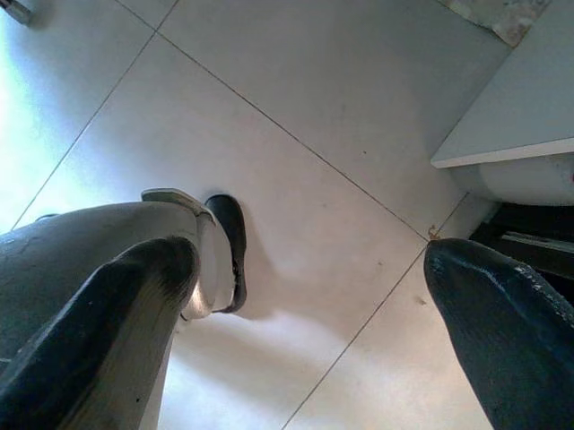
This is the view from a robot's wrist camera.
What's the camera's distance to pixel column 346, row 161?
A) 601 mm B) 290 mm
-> A
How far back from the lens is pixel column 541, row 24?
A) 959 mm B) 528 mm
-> B
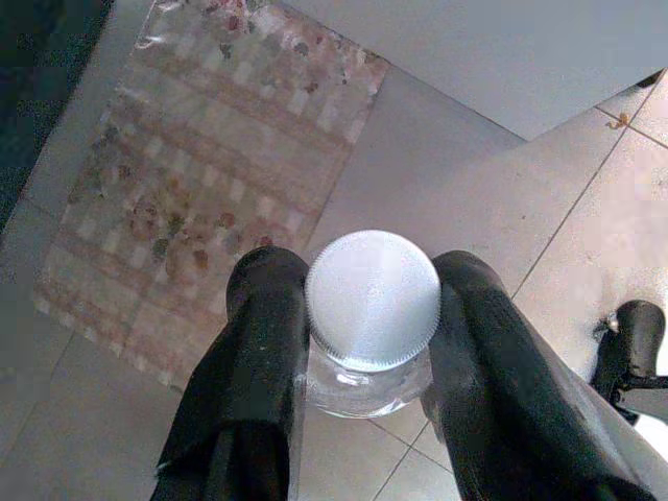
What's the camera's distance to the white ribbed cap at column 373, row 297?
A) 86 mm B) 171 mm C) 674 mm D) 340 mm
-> A
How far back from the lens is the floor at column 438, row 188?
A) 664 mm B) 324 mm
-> A
